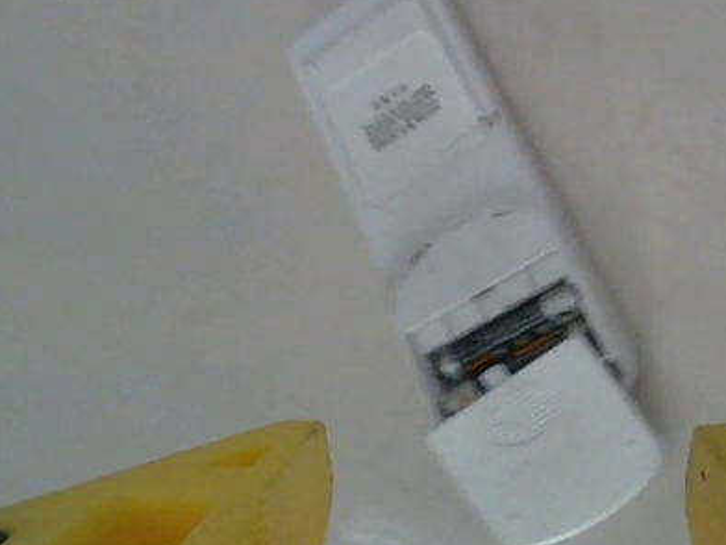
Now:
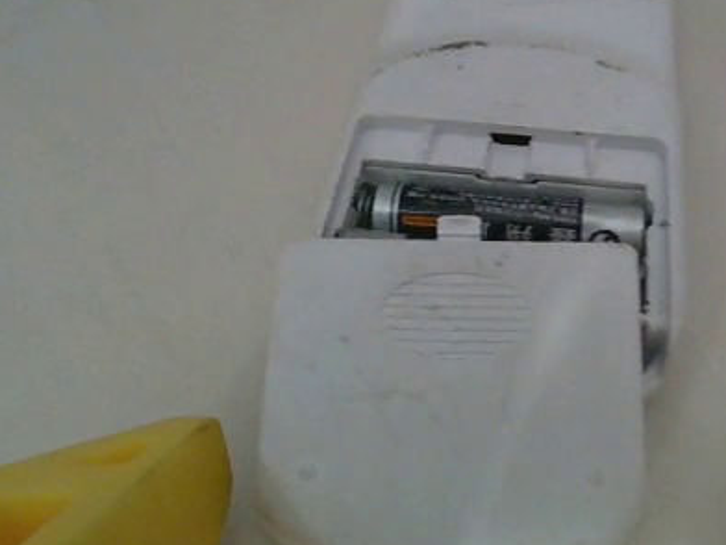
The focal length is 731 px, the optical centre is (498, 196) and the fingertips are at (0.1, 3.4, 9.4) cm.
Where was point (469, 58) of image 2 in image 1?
[431, 260]
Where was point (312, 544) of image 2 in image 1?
[532, 541]
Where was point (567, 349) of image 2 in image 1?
[579, 397]
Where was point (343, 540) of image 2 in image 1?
[544, 533]
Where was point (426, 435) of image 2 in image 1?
[546, 473]
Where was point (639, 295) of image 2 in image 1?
[595, 350]
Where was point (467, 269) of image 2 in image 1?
[512, 390]
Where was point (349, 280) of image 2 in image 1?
[468, 432]
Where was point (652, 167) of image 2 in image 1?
[561, 262]
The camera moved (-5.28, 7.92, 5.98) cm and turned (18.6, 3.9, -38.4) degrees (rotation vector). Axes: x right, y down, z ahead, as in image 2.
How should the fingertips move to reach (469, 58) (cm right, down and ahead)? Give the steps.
Same point in image 1: (431, 260)
Lens distortion: small
Corrected for the turn = (431, 260) rotated by (-18.6, -3.9, 38.4) degrees = (269, 418)
Parallax in y = 418 − 58 = 360 px
Pixels from centre = 418 − 196 = 222 px
Depth = (focal length × move down − pixels from centre × move ahead) ÷ parallax = (731 × 7.92 − 222 × 5.98) ÷ 360 = (5789.52 − 1327.56) ÷ 360 = 4461.96 ÷ 360 = 12.4 cm
Right of the camera = (x − centre x) × depth ÷ focal length = (469 − 498) × 12.4 ÷ 731 = -0.5 cm
Down from the camera = (y − centre y) × depth ÷ focal length = (58 − 196) × 12.4 ÷ 731 = -2.3 cm
From the fingertips = (right, down, depth) − fingertips = (-0.5, -2.3, 12.4) − (0.1, 3.4, 9.4) = (-0.6, -5.7, 3.0) cm
Would the fingertips close on that exact spot? no
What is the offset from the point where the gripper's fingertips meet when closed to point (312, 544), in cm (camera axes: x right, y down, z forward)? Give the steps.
Same point in image 1: (532, 541)
Lens distortion: small
Corrected for the turn = (532, 541) rotated by (-18.6, -3.9, 38.4) degrees = (120, 792)
Parallax in y = 792 − 544 = 248 px
Pixels from centre = 792 − 196 = 596 px
Depth = (focal length × move down − pixels from centre × move ahead) ÷ parallax = (731 × 7.92 − 596 × 5.98) ÷ 248 = (5789.52 − 3564.08) ÷ 248 = 2225.44 ÷ 248 = 9.0 cm
Right of the camera = (x − centre x) × depth ÷ focal length = (312 − 498) × 9.0 ÷ 731 = -2.3 cm
Down from the camera = (y − centre y) × depth ÷ focal length = (544 − 196) × 9.0 ÷ 731 = 4.3 cm
From the fingertips = (right, down, depth) − fingertips = (-2.3, 4.3, 9.0) − (0.1, 3.4, 9.4) = (-2.4, 0.9, -0.4) cm
Would the fingertips close on that exact spot? maybe
